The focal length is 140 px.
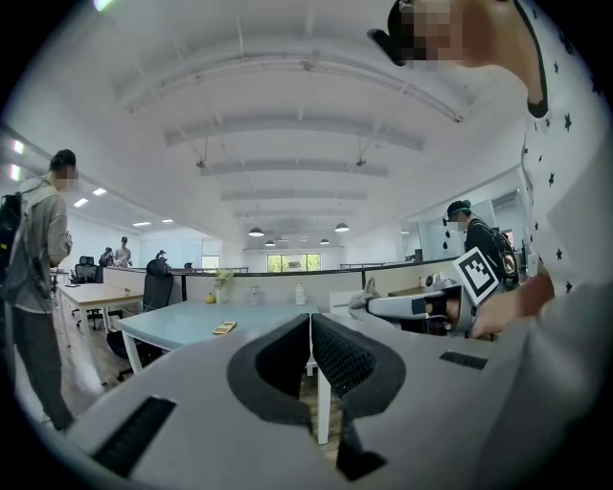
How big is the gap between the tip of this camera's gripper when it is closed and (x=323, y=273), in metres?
1.241

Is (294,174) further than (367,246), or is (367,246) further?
(367,246)

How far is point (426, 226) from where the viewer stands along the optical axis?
4.181 meters

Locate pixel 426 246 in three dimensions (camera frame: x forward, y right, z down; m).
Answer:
(4.186, 4.126, 0.053)

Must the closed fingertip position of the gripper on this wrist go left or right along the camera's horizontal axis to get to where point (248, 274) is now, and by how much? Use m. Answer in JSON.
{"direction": "left", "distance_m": 0.545}

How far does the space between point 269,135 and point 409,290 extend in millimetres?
3593

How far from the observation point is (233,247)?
19.327 ft

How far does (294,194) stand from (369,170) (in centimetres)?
259.2

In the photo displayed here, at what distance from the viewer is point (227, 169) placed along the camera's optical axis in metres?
3.383

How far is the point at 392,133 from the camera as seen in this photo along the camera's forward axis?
2.347m

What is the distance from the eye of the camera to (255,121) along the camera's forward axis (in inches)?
82.15

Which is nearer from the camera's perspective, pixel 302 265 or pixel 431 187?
pixel 431 187

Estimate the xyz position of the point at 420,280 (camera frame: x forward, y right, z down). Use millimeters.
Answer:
(1392, 1306, 415)

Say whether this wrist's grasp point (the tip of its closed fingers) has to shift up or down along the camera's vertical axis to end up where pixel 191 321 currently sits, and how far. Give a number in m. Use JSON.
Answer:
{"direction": "down", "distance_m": 0.395}

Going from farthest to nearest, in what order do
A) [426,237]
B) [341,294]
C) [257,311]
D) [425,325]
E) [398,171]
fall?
1. [426,237]
2. [398,171]
3. [341,294]
4. [257,311]
5. [425,325]

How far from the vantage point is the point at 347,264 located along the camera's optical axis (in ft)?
19.278

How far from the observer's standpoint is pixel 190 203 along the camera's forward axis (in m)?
3.057

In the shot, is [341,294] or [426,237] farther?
[426,237]

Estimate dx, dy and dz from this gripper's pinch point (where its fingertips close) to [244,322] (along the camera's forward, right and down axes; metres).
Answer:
(0.638, -0.374, 0.398)

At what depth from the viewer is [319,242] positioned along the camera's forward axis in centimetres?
650.9

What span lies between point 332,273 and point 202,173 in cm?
430.5

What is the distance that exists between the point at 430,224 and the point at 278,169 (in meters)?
5.149

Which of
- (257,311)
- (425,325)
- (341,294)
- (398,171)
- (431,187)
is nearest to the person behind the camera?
(425,325)

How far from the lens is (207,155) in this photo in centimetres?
278.6

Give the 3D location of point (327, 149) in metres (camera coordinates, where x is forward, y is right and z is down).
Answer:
(3.123, 0.475, -2.312)

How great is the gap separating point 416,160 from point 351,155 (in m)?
1.751

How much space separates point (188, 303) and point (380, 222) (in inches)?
209.85
